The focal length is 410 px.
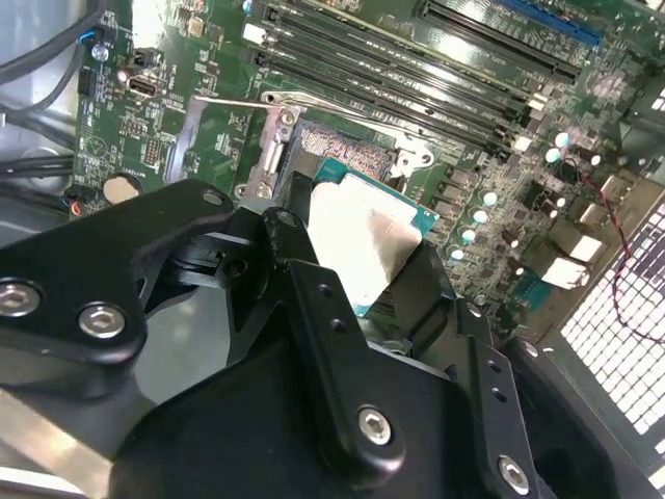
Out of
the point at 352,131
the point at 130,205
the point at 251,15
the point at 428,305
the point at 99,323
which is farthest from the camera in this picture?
the point at 352,131

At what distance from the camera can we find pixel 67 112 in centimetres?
23.6

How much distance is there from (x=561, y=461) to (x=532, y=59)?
19.7 cm

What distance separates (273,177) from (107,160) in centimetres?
9.7

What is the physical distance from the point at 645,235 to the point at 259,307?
0.738ft

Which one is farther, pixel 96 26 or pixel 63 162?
pixel 63 162

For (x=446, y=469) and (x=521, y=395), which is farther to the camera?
(x=521, y=395)

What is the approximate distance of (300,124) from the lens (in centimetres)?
22.5

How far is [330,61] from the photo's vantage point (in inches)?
8.36

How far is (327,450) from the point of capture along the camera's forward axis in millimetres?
61

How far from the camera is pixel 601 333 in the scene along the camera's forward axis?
0.753ft

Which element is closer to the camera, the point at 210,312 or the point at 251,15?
the point at 251,15

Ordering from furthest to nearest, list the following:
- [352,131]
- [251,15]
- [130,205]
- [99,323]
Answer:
[352,131]
[251,15]
[130,205]
[99,323]

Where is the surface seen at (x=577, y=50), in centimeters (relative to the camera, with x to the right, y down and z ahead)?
(13.0, -10.4, 21.5)

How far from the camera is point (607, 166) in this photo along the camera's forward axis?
0.787 feet

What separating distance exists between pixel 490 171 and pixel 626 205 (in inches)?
3.08

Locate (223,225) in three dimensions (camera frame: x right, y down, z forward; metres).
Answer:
(-0.027, -0.006, 0.105)

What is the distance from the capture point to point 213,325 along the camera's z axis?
0.237 meters

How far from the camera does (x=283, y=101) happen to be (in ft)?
0.723

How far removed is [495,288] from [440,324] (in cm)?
18.6

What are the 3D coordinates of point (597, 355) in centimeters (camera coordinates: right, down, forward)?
(14.9, 6.0, 22.7)

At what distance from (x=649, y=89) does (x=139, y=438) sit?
0.927ft

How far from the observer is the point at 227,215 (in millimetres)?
104
